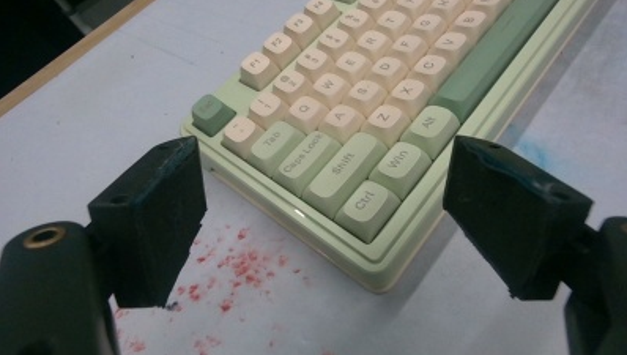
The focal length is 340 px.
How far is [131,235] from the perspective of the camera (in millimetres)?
72

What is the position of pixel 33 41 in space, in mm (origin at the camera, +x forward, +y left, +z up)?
(1323, 1102, 534)

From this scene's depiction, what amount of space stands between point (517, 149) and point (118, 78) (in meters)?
0.32

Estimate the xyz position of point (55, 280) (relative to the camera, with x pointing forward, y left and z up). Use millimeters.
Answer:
(58, 45, -18)

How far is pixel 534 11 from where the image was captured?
0.563 ft

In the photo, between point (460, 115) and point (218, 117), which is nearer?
point (460, 115)

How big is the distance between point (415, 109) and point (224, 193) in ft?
0.37

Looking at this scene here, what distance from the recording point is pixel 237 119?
0.17m

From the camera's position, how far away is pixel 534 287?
0.08m

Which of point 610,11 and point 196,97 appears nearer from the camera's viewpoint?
point 610,11

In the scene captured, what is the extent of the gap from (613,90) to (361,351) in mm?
170

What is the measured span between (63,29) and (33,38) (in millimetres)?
113

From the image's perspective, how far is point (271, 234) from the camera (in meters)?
0.17

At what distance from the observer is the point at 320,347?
5.40 inches

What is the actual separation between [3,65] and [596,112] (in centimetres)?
182.7

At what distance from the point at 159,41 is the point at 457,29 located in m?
0.27

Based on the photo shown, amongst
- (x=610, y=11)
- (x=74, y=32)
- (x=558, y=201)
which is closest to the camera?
(x=558, y=201)

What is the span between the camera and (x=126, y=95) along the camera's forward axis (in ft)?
0.94

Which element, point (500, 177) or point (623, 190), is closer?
point (500, 177)

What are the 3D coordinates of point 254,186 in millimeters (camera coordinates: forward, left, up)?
(162, 28, -5)

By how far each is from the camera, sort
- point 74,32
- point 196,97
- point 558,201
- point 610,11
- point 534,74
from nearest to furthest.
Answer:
1. point 558,201
2. point 534,74
3. point 610,11
4. point 196,97
5. point 74,32

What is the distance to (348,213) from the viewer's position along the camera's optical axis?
0.14 m

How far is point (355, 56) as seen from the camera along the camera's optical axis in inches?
7.24
